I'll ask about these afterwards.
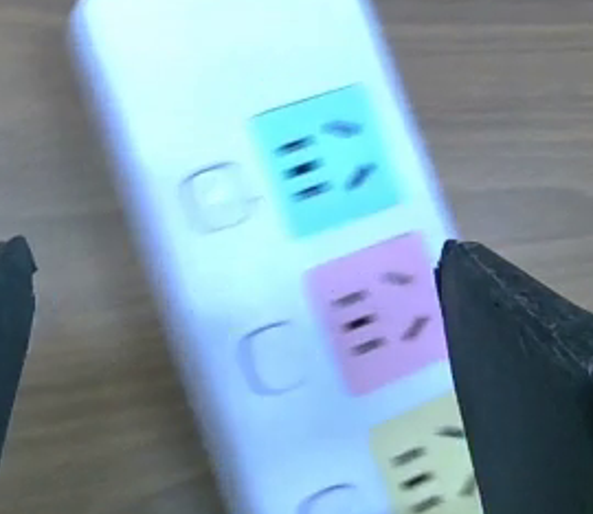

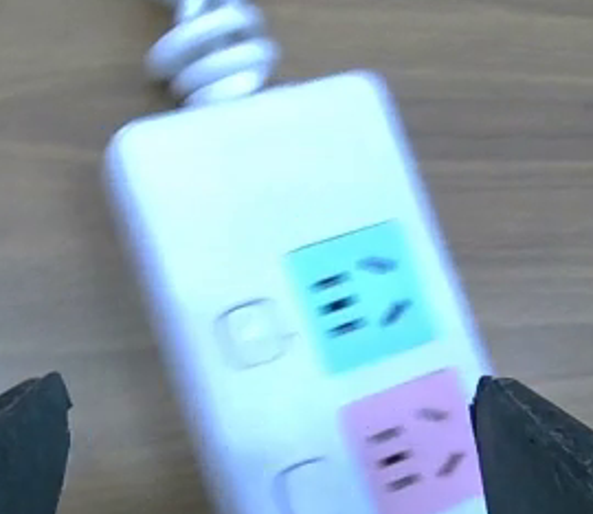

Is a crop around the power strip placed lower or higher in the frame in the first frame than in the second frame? higher
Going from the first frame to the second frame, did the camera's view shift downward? no
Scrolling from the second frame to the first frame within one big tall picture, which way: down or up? down
